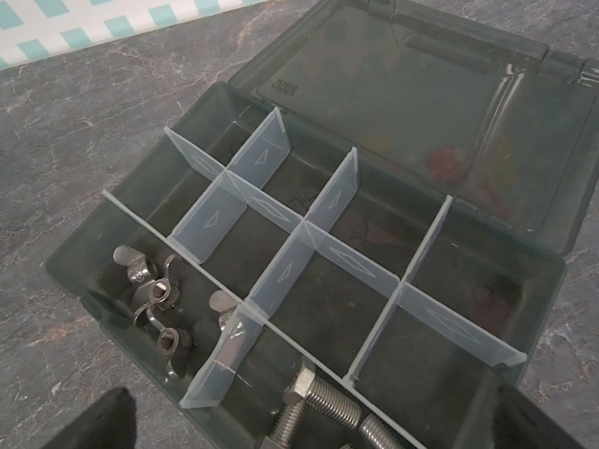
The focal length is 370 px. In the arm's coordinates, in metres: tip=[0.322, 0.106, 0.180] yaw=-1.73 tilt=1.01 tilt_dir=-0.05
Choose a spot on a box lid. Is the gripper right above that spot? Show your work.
Box lid: pixel (495, 115)
Going straight down, the gripper lands at: (350, 428)
Error right in the picture ≈ 0.141 m
Error up in the picture ≈ 0.226 m
Picture right, in the arm's axes = (cos(yaw), sin(yaw)) = (cos(-1.73), sin(-1.73)) = (-0.159, -0.987)
Picture up, in the arm's axes = (-sin(yaw), cos(yaw)) = (0.987, -0.159)
Move = error right · picture right + error up · picture up = 0.141 · (-0.159, -0.987) + 0.226 · (0.987, -0.159) = (0.201, -0.175) m
New position = tip + move = (0.322, 0.106) + (0.201, -0.175) = (0.523, -0.069) m
Distance to move = √(0.201² + (-0.175)²) = 0.267 m
Lined up (within 0.02 m)? 0.267 ≥ 0.02, so no
